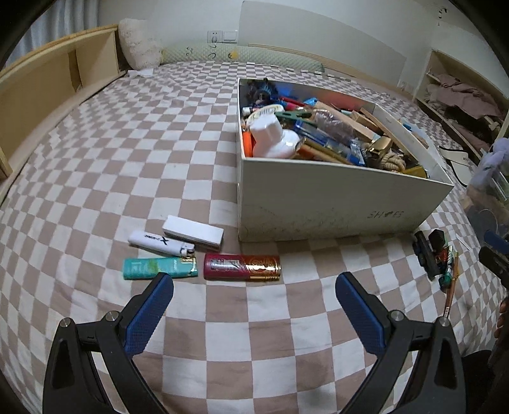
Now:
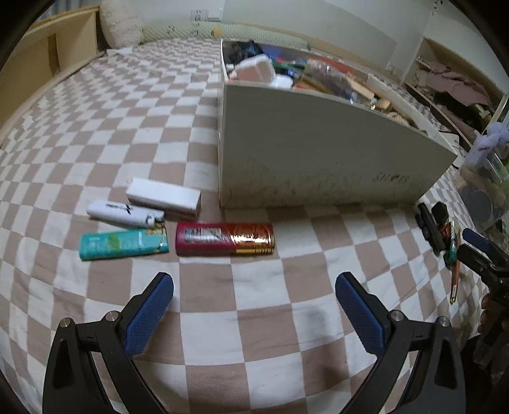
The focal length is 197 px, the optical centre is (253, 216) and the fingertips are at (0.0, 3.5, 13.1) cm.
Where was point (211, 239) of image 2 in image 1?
[231, 267]
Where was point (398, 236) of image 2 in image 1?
[391, 263]
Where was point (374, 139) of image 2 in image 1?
[367, 188]
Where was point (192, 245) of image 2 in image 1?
[217, 271]
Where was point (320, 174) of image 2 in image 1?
[320, 217]
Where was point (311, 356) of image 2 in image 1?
[303, 360]
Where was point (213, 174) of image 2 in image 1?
[233, 211]
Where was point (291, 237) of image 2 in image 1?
[294, 267]
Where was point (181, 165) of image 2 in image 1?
[206, 203]
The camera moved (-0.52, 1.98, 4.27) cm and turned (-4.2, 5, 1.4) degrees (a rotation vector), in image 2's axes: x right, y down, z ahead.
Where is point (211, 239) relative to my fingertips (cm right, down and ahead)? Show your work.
In image 1: (231, 267)
Lens distortion: too large to triangulate
Depth ≈ 13.7 cm
Right of the camera = (x - centre x) · depth / focal length = (211 - 253) · 13.7 / 197 = -2.9 cm
Down from the camera = (y - centre y) · depth / focal length = (239 - 216) · 13.7 / 197 = 1.6 cm
From the fingertips = (right, down, depth) - fingertips = (-2.9, 1.6, 13.7) - (0.0, 3.5, 13.1) = (-2.9, -1.9, 0.6) cm
Would the fingertips close on that exact spot? maybe
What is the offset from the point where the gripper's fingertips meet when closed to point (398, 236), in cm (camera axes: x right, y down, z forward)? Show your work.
In image 1: (391, 263)
Lens distortion: noticeable, but triangulation still works here
Without the rotation = (391, 263) rotated by (4.2, -5, -1.4) degrees = (366, 243)
Disparity in x = 366 - 398 = -32 px
Pixels from centre = 366 - 253 = 113 px
Depth = (focal length · move right - pixels from centre · move ahead) / disparity = (197 · (-0.52) - 113 · 4.27) / (-32) = (-102.44 - 482.51) / (-32) = -584.95 / (-32) = 18.3 cm
Right of the camera ≈ 16.9 cm
Down from the camera ≈ 2.3 cm
From the fingertips = (right, down, depth) - fingertips = (16.9, 2.3, 18.3) - (0.0, 3.5, 13.1) = (16.9, -1.2, 5.2) cm
Would the fingertips close on that exact spot? no
